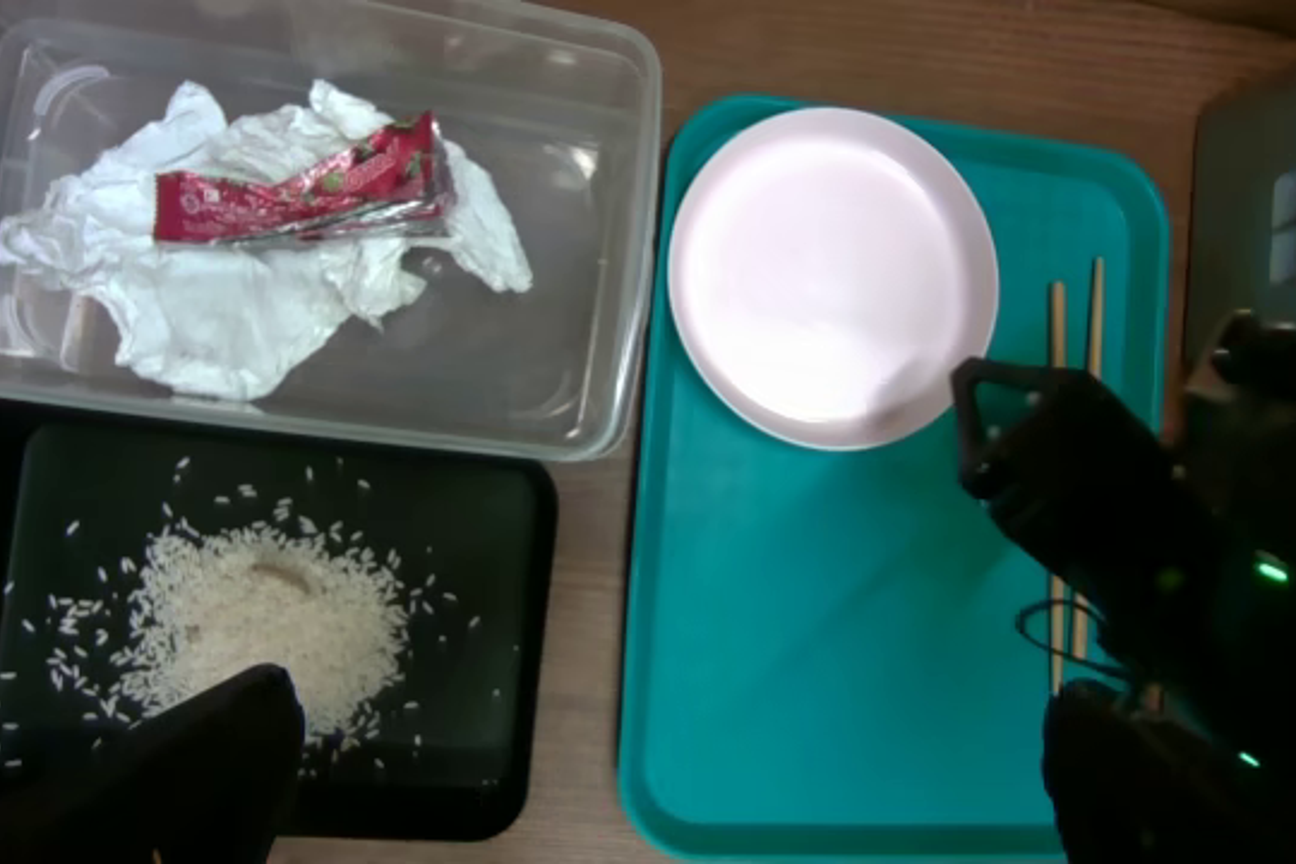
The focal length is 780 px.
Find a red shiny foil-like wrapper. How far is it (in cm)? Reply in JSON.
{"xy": [378, 190], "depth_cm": 36.2}
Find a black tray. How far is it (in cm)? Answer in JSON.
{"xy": [46, 469], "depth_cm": 37.7}
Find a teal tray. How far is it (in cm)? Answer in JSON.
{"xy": [836, 694], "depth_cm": 43.6}
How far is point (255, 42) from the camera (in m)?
0.39
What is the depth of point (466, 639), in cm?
40.6
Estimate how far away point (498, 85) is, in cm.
40.0
